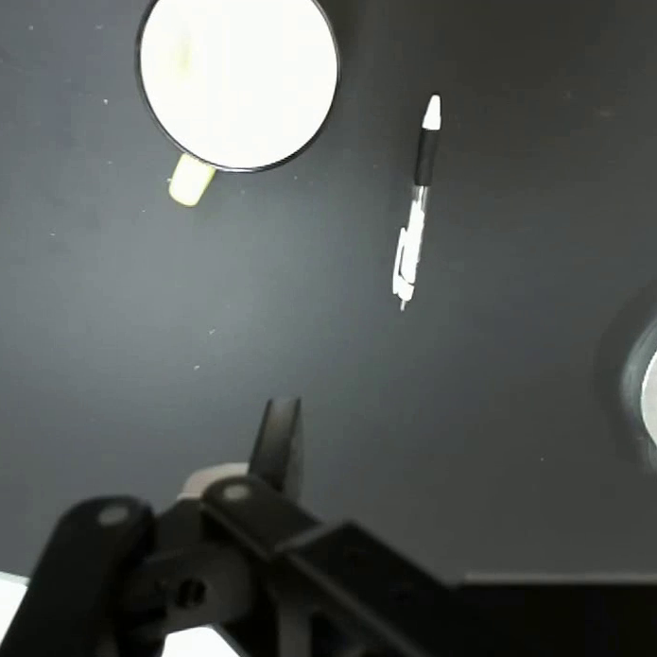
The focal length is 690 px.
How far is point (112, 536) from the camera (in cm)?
10.2
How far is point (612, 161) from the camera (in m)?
0.456
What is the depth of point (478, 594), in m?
0.091
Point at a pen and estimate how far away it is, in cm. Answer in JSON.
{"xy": [431, 124], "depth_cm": 43.0}
